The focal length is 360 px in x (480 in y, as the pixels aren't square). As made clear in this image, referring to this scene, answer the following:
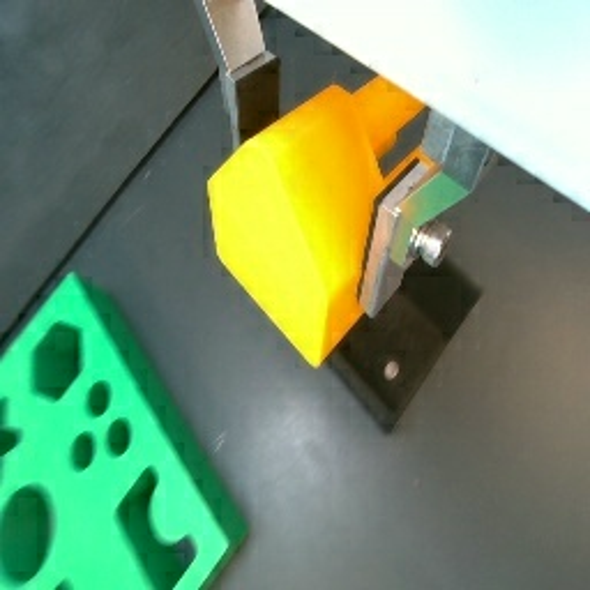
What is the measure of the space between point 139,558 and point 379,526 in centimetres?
17.9

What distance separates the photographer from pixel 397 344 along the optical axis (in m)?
0.297

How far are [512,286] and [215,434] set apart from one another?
269mm

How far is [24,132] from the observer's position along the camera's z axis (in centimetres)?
34.8

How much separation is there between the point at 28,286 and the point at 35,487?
0.548ft

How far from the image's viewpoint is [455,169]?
9.9 centimetres

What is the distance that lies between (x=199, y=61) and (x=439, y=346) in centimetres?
33.0

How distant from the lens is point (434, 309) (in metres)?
0.291

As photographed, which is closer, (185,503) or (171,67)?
(185,503)

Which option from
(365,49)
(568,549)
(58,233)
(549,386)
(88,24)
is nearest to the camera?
(365,49)

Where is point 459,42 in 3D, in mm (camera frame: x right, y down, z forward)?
(31, -34, 64)

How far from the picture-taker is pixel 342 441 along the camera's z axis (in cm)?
29.5

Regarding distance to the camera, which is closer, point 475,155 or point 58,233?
point 475,155

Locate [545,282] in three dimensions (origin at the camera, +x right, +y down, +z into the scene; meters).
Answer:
(0.210, -0.009, 0.292)

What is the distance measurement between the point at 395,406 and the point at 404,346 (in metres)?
0.037

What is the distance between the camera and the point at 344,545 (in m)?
0.278

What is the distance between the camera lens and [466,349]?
0.958 ft

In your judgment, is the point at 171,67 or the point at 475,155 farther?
the point at 171,67

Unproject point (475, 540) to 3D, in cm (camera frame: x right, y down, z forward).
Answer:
(13.7, 13.3, 26.1)

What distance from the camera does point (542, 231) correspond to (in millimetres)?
301

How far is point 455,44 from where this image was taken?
65 millimetres

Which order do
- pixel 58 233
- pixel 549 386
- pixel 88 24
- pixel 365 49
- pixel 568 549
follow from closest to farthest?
pixel 365 49, pixel 568 549, pixel 549 386, pixel 88 24, pixel 58 233

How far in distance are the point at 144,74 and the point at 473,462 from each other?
411mm
